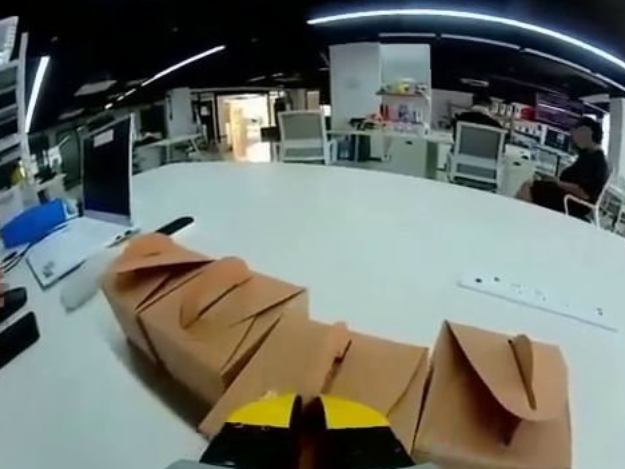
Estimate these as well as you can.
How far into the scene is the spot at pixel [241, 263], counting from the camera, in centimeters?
Maybe 20.0 cm.
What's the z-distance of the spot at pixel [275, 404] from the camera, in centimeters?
That's 9.1 cm.
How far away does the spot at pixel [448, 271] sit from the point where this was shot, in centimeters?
The spot at pixel [448, 271] sits about 36.7 cm away.
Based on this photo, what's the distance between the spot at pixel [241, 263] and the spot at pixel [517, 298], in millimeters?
Just about 351 mm.
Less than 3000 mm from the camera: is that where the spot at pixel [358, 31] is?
Nope
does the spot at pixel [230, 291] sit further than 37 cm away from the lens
Nope
